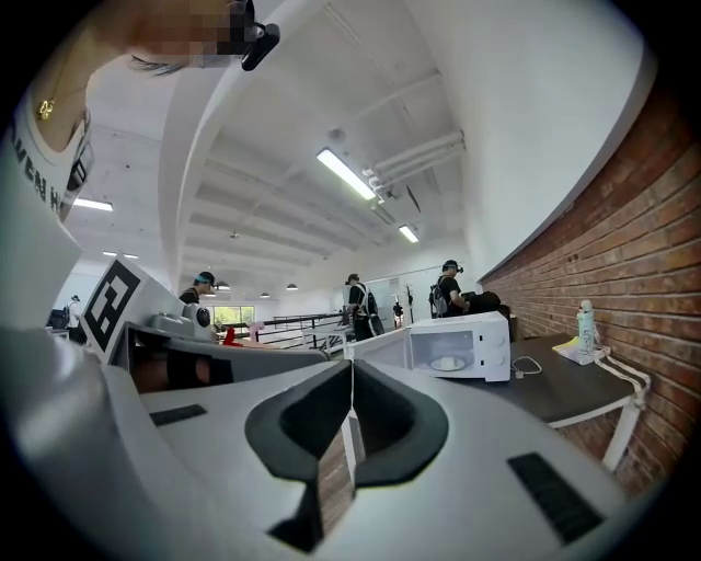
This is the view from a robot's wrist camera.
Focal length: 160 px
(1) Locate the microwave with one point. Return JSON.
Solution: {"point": [482, 328]}
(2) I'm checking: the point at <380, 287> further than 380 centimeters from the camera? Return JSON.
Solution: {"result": true}
